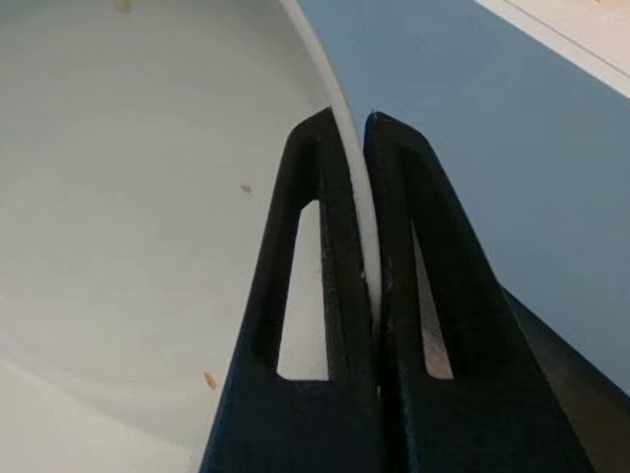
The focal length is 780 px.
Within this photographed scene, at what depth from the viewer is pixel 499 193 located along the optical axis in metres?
0.71

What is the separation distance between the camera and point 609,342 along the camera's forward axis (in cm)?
70.2

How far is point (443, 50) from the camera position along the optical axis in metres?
0.67

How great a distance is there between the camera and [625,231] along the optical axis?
611mm

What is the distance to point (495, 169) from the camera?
0.70m

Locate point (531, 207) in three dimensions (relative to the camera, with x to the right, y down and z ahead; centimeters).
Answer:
(18.7, -2.6, 68.9)

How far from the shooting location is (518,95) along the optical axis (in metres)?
0.62

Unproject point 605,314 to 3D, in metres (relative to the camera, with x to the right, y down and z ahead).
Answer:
(0.248, 0.065, 0.686)

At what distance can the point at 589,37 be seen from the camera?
22.58 inches

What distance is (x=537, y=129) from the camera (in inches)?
24.72

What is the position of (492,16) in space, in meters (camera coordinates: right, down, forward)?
(0.136, -0.171, 0.597)

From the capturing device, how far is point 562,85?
0.58 metres
